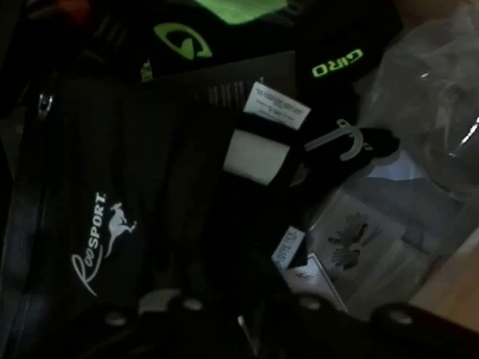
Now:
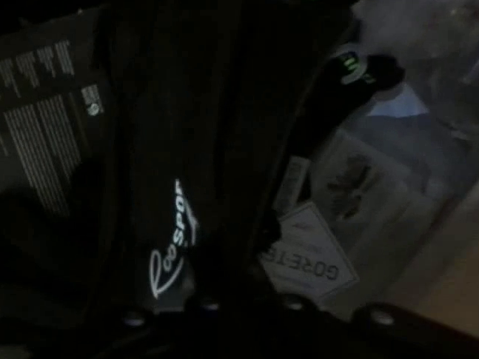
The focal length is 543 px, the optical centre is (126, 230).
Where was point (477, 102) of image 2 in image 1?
[465, 172]
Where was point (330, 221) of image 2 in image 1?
[330, 272]
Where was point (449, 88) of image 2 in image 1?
[440, 158]
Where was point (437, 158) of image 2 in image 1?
[432, 217]
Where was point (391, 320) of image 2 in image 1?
on the gripper
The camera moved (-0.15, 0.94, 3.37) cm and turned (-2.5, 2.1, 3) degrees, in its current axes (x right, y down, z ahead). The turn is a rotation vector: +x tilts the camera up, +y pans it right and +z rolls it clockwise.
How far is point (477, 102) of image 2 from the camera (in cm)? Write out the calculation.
Match in image 1: (465, 172)
Lens distortion: small
With the camera's turn undone = (465, 172) rotated by (2.5, -2.1, -3) degrees = (436, 133)
Disparity in x = 436 - 477 = -41 px
Pixels from centre = 436 - 126 = 310 px
Depth = (focal length * move right - pixels from centre * move ahead) / disparity = (543 * (-0.15) - 310 * 3.37) / (-41) = (-81.45 - 1044.7) / (-41) = -1126.15 / (-41) = 27.5 cm
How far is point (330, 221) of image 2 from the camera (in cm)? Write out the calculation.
Match in image 1: (330, 272)
Lens distortion: small
With the camera's turn undone = (330, 272) rotated by (2.5, -2.1, -3) degrees = (308, 238)
Disparity in x = 308 - 330 = -22 px
Pixels from centre = 308 - 126 = 182 px
Depth = (focal length * move right - pixels from centre * move ahead) / disparity = (543 * (-0.15) - 182 * 3.37) / (-22) = (-81.45 - 613.34) / (-22) = -694.79 / (-22) = 31.6 cm
